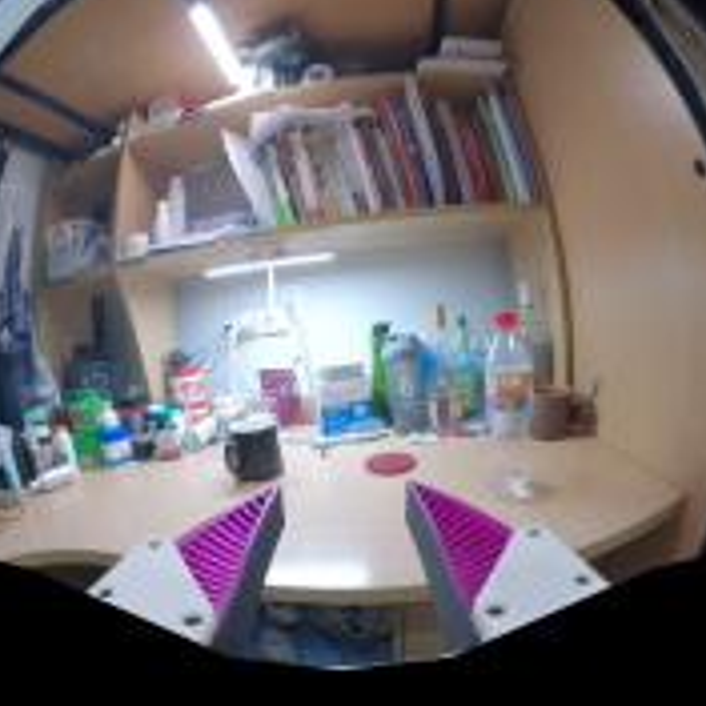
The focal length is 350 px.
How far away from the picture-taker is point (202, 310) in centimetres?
109.7

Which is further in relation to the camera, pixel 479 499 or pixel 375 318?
pixel 375 318

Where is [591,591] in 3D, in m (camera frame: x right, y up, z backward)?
(0.059, -0.058, -0.053)

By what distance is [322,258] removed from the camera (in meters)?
1.07

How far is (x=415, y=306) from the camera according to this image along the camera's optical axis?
3.502 feet

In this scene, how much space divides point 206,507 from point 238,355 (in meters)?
0.68

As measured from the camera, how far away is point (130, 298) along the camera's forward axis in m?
0.77

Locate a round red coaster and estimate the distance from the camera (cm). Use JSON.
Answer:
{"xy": [391, 463], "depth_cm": 61.6}

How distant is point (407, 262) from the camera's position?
1.06 meters

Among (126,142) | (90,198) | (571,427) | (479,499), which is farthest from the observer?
(90,198)

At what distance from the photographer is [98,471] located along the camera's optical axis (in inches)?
23.30

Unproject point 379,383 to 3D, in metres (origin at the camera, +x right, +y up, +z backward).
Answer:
(0.066, -0.076, -0.886)

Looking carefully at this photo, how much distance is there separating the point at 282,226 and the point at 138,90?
728mm

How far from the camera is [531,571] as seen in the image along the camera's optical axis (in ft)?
0.23

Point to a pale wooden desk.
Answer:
[495, 515]

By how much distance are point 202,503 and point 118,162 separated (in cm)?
100.5

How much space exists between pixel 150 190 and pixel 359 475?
38.63 inches

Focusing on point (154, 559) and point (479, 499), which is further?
point (479, 499)

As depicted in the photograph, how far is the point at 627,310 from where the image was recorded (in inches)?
17.75

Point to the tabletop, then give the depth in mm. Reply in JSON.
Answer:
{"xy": [334, 515], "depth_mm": 450}
